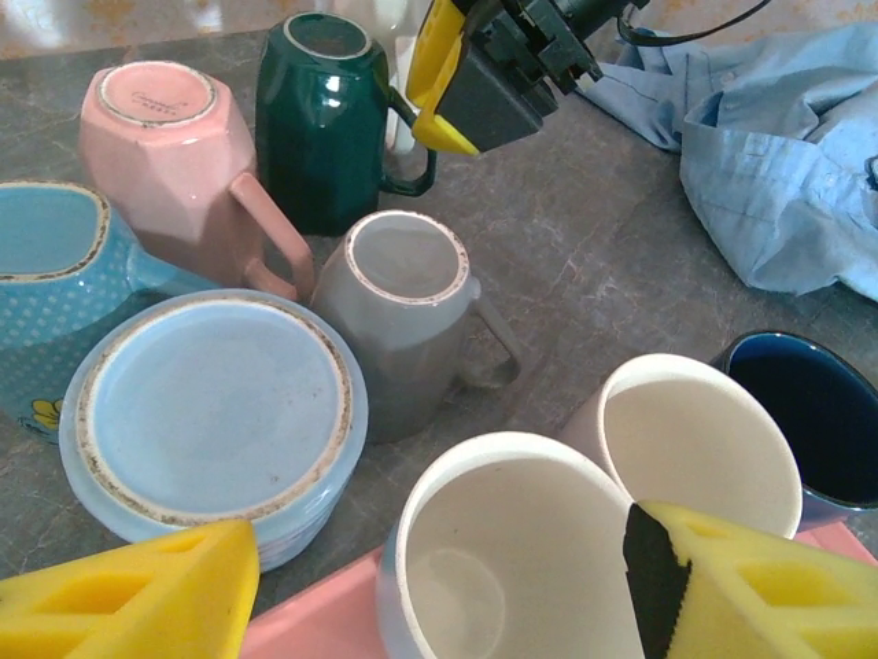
Q: If the arm was aimed at the light blue mug at x=77, y=273 but stopped at the white mug at x=675, y=431, on which side of its target did it miss, right or left?
A: right
Q: If the dark green mug at x=324, y=92 were moved to the other side of the dark blue mug at x=821, y=404, which way would it travel in the picture, right or left?
A: right
Q: If the image were rotated 180 degrees in its own plane, which side of the white mug at x=675, y=431 would the light blue mug at x=77, y=273 be on, left or right?
A: right
Q: From the camera's spot, on which side of the dark green mug at x=324, y=92 should I tell someone to look for the dark blue mug at x=821, y=404, left or right?
A: right
Q: If the gripper moved sideways into the pale mug at x=166, y=143, which side of the gripper, right or left, would lead into the contact, as the camera sees it?
A: left
Q: Should someone behind the camera, looking the same way, grab the pale mug at x=166, y=143 with their left or right hand to avoid reaching across their body?
A: left
